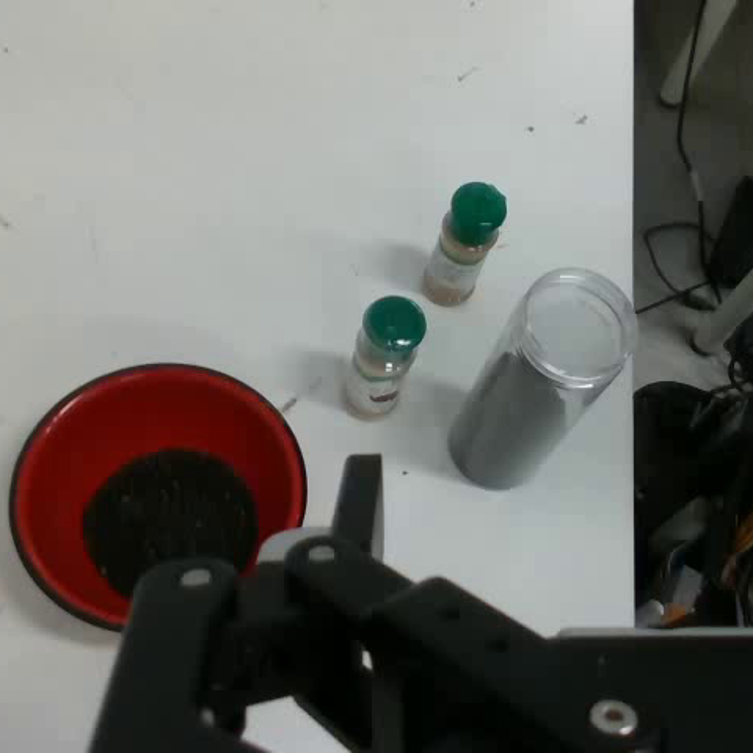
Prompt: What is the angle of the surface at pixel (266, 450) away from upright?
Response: Around 20 deg.

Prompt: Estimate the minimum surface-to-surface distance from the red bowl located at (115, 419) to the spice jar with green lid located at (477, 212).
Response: Around 6.2 inches.

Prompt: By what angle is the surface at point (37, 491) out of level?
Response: Around 63 deg.

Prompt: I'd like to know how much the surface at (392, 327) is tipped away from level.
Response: Around 2 deg.

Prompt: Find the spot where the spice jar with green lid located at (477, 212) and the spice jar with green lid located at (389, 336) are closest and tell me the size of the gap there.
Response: Around 2.7 inches.

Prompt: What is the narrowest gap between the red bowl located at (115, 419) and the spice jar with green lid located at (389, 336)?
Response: Around 2.1 inches.

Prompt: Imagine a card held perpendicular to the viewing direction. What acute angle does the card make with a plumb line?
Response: Around 64 deg.

